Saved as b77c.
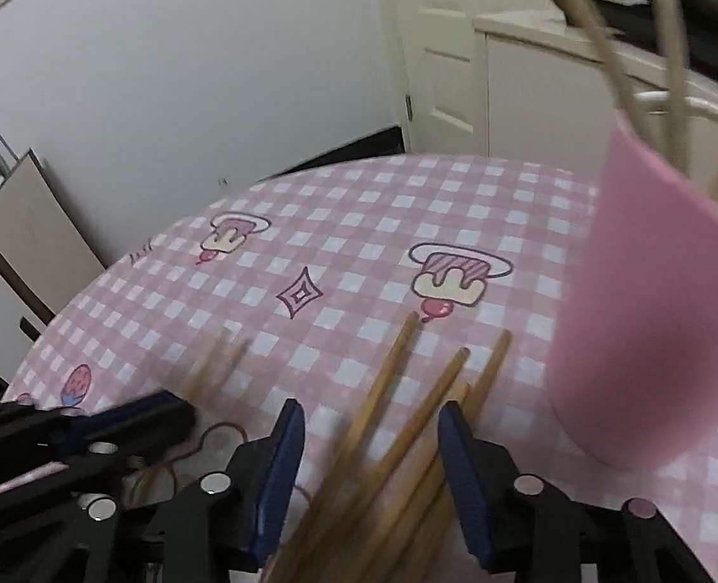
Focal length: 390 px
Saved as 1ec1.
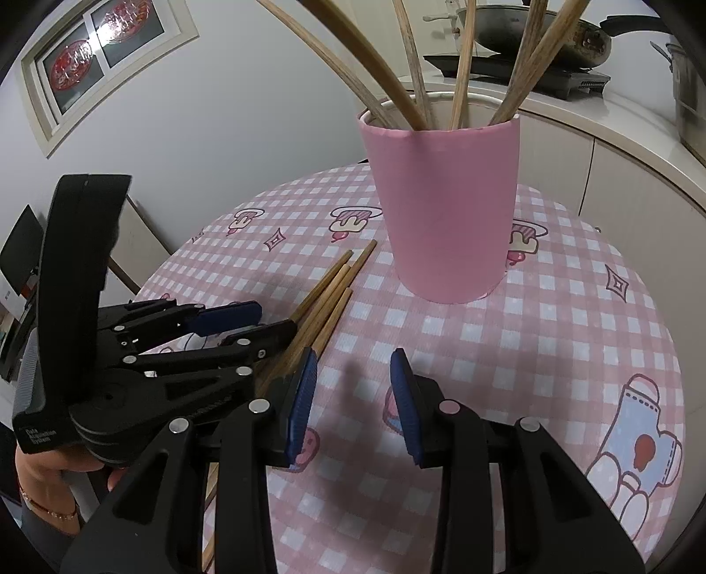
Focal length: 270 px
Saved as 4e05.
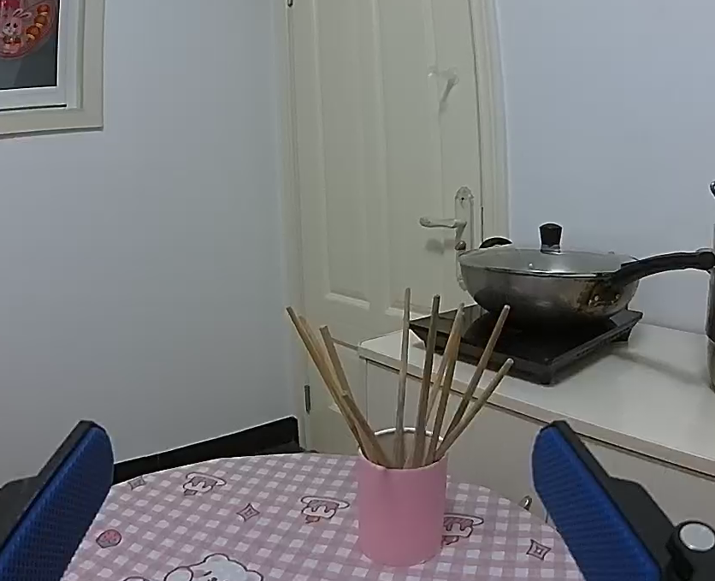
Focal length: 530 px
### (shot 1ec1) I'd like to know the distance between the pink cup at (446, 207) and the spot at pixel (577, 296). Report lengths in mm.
Roughly 117 mm.

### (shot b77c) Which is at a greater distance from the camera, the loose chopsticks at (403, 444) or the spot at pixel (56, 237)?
My answer is the spot at pixel (56, 237).

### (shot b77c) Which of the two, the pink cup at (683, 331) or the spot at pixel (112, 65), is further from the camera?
The spot at pixel (112, 65) is further away.

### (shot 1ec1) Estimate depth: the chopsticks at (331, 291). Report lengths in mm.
I'd say 191 mm.

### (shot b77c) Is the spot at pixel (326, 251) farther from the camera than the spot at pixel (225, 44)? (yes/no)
No.

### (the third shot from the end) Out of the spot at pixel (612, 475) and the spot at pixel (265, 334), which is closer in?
The spot at pixel (612, 475) is nearer.

